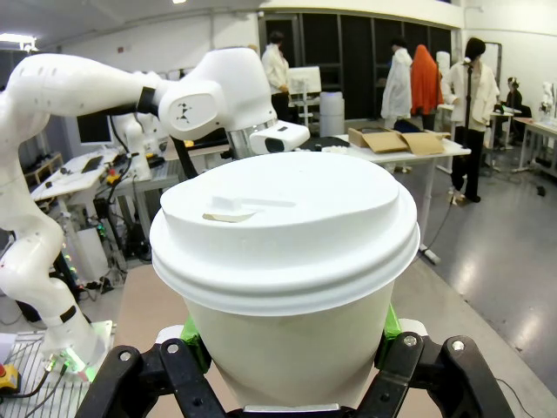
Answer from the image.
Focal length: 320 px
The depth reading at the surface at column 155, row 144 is 2.69 metres.
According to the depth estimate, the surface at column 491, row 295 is 1.77 metres from the camera.
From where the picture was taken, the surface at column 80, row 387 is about 0.64 metres away.
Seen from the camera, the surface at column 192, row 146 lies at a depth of 1.97 metres.
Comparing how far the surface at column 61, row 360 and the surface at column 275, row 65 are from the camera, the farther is the surface at column 275, row 65.
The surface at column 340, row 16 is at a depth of 5.54 metres.
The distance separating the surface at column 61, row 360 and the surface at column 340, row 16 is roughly 6.92 metres.
